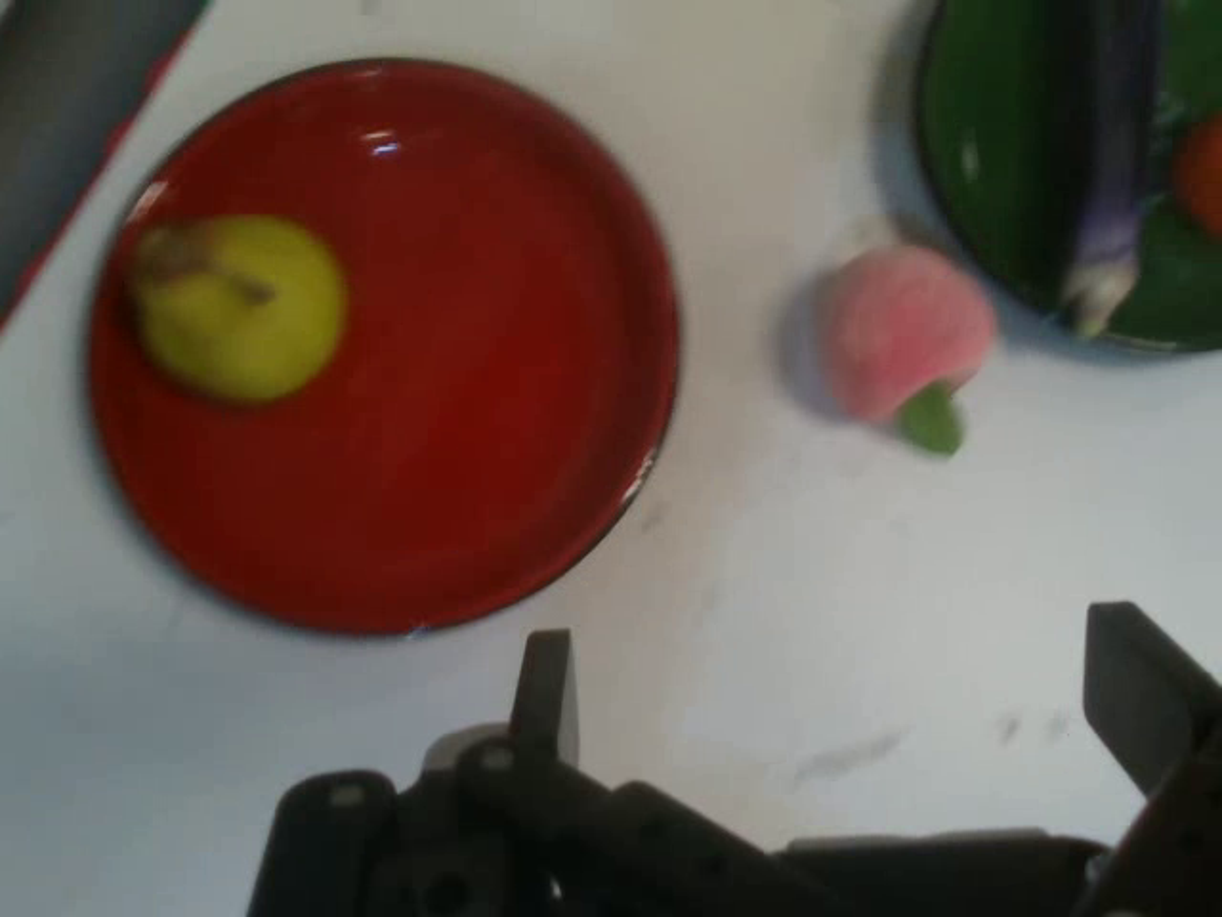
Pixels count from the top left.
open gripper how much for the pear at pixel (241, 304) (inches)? The real-world width of the pear at pixel (241, 304) is close to 3.2 inches.
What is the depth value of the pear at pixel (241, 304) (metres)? Looking through the camera, the pear at pixel (241, 304) is about 0.454 metres away.
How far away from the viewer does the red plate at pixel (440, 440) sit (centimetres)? Measured from the camera, the red plate at pixel (440, 440) is 49.7 centimetres away.
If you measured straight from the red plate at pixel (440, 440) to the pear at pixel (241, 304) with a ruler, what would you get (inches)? The distance from the red plate at pixel (440, 440) to the pear at pixel (241, 304) is 3.9 inches.
